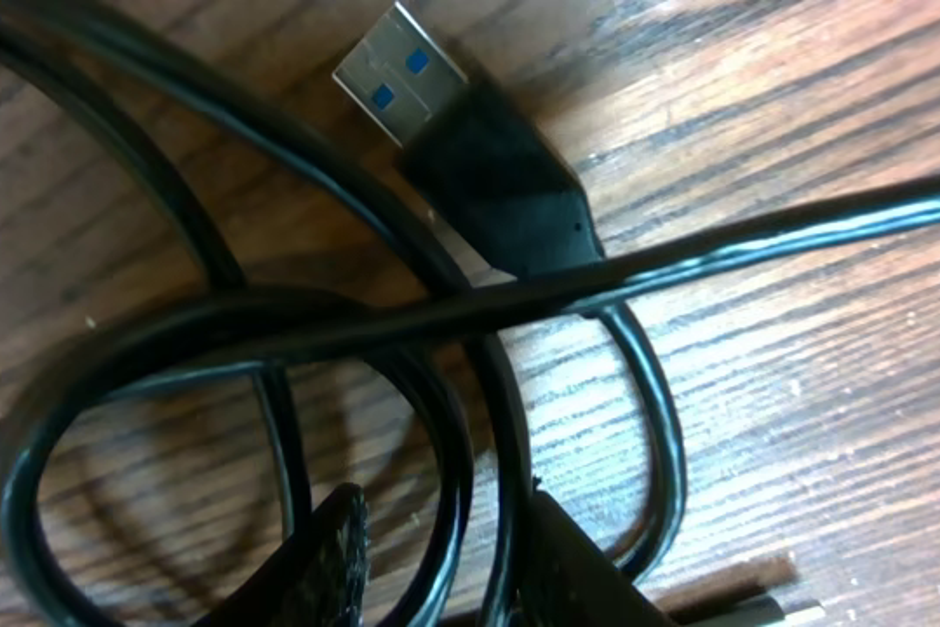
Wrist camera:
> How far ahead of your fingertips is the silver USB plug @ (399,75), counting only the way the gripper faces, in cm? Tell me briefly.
Close to 0.8 centimetres.
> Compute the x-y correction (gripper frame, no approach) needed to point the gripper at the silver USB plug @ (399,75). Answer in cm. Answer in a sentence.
Move the gripper 0.5 centimetres to the left and 6.8 centimetres up.
